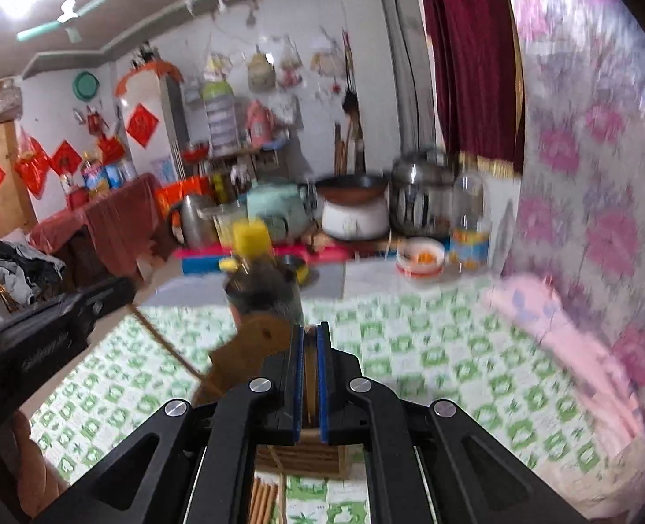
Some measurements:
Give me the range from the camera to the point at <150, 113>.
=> around 176.0 centimeters
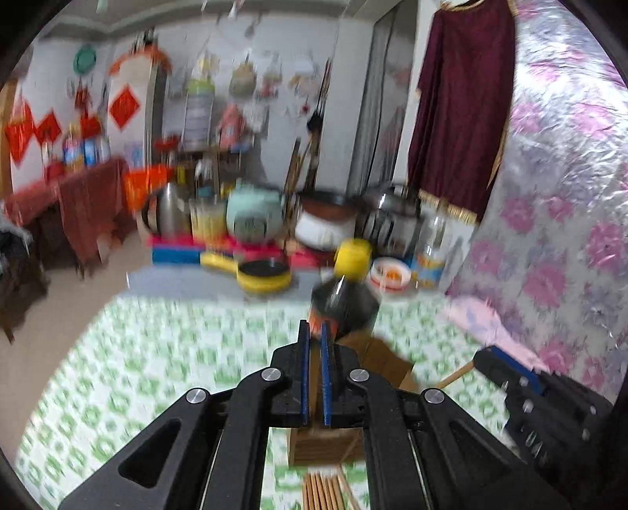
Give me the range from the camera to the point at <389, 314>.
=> around 57.5 centimeters
